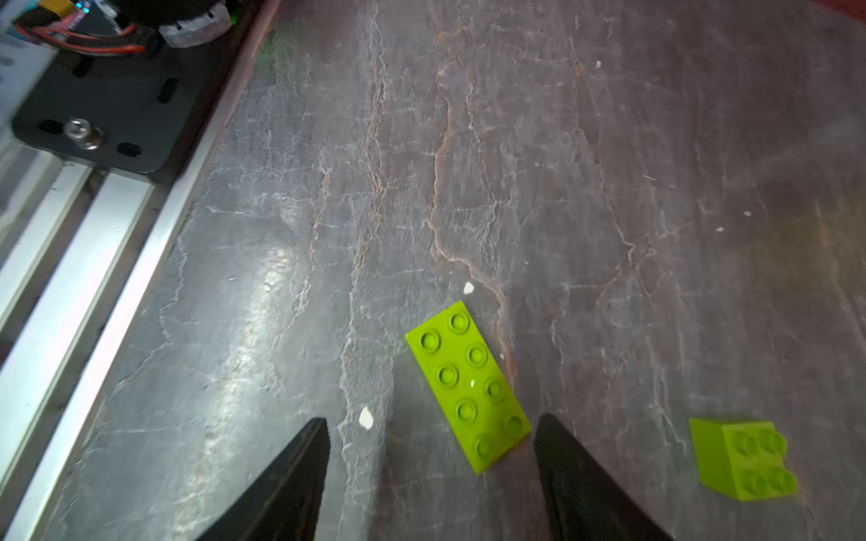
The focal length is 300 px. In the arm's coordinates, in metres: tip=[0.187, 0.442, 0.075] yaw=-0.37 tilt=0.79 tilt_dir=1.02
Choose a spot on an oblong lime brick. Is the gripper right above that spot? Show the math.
Oblong lime brick: pixel (468, 387)
Where the gripper would land: (409, 413)
Error right in the image ≈ 0.023 m
Error up in the image ≈ 0.012 m
Image right, in the arm's axes = (cos(yaw), sin(yaw)) = (cos(-0.37), sin(-0.37)) = (0.932, -0.362)
Image up, in the arm's axes = (-sin(yaw), cos(yaw)) = (0.362, 0.932)
Move = error right × image right + error up × image up = 0.023 × (0.932, -0.362) + 0.012 × (0.362, 0.932) = (0.026, 0.003) m
Target = tip + move = (0.187, 0.442) + (0.026, 0.003) = (0.213, 0.445) m
Distance to move = √(0.026² + 0.003²) = 0.026 m
Lined up (within 0.02 m)? 0.026 ≥ 0.02, so no
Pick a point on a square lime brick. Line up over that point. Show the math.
Square lime brick: pixel (744, 459)
Where the gripper would land: (409, 413)
Error right in the image ≈ 0.164 m
Error up in the image ≈ -0.019 m
Image right, in the arm's axes = (cos(yaw), sin(yaw)) = (cos(-0.37), sin(-0.37)) = (0.932, -0.362)
Image up, in the arm's axes = (-sin(yaw), cos(yaw)) = (0.362, 0.932)
Move = error right × image right + error up × image up = 0.164 × (0.932, -0.362) + (-0.019) × (0.362, 0.932) = (0.146, -0.077) m
Target = tip + move = (0.187, 0.442) + (0.146, -0.077) = (0.333, 0.365) m
Distance to move = √(0.146² + (-0.077)²) = 0.165 m
Lined up to begin with (within 0.02 m)? 0.165 ≥ 0.02, so no
